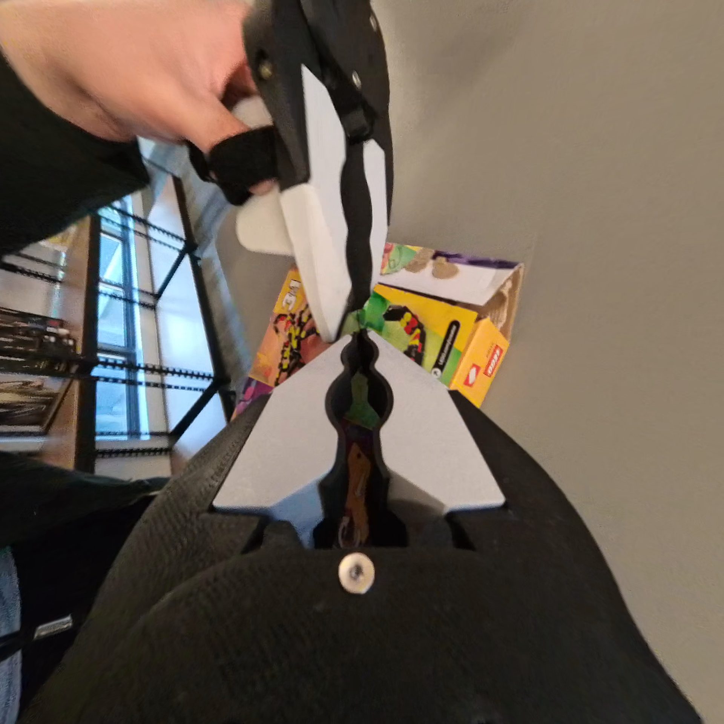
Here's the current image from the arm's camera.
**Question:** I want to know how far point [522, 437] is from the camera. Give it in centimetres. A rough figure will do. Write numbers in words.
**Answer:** fifteen centimetres

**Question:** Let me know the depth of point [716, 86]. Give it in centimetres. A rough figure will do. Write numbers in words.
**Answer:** thirteen centimetres

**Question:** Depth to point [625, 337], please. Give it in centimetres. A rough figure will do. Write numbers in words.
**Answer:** thirteen centimetres

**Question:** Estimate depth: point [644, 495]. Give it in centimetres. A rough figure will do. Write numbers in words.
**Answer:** twelve centimetres

